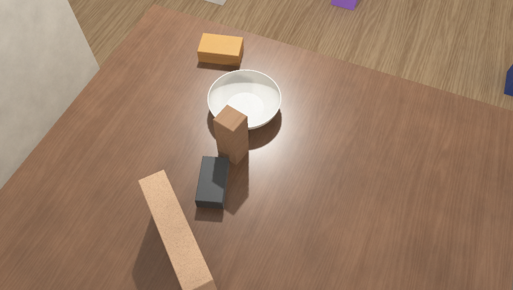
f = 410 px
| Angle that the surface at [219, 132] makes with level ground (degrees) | 90 |
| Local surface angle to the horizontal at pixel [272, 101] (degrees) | 35 |
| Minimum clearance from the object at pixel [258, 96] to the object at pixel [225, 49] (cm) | 3.3 |
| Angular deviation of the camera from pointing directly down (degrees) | 32 |
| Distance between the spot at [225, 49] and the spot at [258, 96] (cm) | 10.0 |
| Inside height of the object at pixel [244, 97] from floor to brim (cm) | 2.5 |
